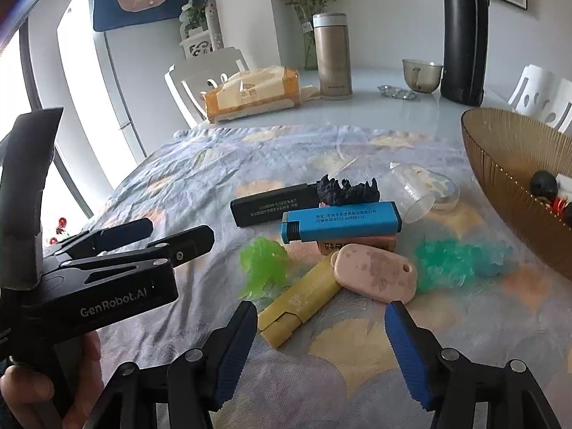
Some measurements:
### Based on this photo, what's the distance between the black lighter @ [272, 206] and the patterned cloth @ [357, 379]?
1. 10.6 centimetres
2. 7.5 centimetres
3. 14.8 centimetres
3

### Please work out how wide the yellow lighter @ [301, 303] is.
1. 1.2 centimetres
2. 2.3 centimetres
2

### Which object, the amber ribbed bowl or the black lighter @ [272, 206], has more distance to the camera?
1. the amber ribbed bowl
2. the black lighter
2

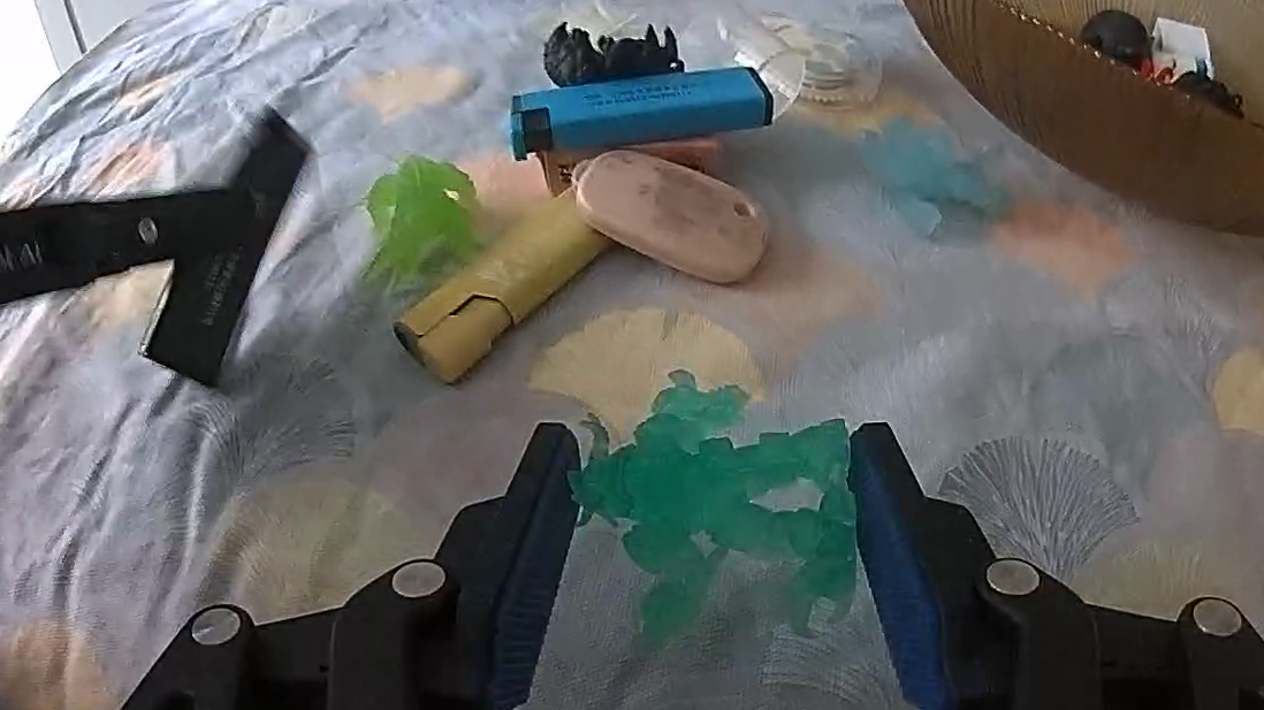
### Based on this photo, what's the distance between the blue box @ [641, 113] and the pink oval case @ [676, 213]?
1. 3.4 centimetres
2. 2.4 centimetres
1

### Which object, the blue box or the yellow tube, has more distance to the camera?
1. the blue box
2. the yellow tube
1

